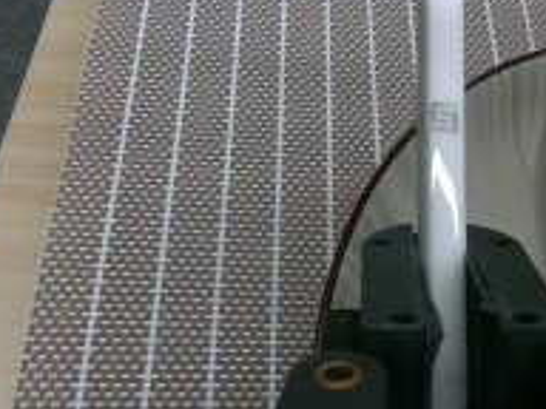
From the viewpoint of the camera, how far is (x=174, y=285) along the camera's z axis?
145 mm

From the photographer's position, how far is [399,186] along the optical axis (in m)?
0.102

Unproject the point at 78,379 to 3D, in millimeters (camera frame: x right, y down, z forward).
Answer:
(-39, 36, 135)

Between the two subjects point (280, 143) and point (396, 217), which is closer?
point (396, 217)

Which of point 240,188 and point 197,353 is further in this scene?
point 240,188

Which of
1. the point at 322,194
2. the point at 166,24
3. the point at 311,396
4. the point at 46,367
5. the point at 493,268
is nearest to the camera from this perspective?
the point at 311,396

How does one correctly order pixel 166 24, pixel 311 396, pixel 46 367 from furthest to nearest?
pixel 166 24 → pixel 46 367 → pixel 311 396

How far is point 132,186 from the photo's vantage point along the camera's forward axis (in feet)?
0.522

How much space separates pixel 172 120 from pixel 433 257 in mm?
97

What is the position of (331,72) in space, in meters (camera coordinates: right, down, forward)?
(0.017, -0.038, 0.180)

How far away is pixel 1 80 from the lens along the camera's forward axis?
99.9cm

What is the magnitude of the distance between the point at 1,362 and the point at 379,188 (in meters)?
0.104

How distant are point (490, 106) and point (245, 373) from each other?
0.256 feet

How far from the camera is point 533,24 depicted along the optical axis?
0.192 m

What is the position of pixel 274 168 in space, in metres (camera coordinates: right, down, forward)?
(0.001, -0.009, 0.162)

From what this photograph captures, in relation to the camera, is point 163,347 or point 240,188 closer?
point 163,347

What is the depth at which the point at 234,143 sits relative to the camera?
166 millimetres

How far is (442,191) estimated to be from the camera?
0.090m

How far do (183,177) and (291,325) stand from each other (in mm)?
47

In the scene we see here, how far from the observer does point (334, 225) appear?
0.153 meters

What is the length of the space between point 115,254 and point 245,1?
90 millimetres

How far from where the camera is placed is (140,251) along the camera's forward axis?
150 mm

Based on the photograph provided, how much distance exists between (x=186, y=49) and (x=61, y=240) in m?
0.065
